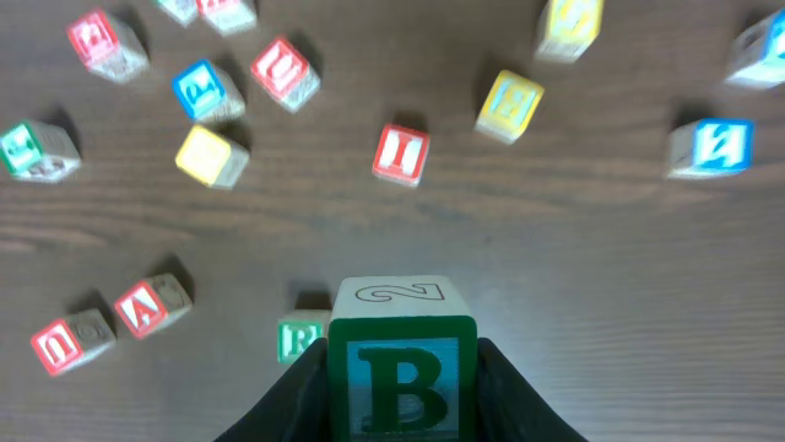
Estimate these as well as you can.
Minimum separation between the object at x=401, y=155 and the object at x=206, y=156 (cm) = 9.3
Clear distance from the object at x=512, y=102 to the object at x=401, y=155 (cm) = 3.4
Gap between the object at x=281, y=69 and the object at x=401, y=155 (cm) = 6.1
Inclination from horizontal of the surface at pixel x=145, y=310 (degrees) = 0
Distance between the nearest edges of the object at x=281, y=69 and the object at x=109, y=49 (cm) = 9.3
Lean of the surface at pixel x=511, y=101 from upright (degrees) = 90
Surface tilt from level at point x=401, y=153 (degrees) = 2
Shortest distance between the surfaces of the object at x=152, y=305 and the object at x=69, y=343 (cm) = 3.5
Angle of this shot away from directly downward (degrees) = 6
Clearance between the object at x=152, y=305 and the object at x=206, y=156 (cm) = 7.4
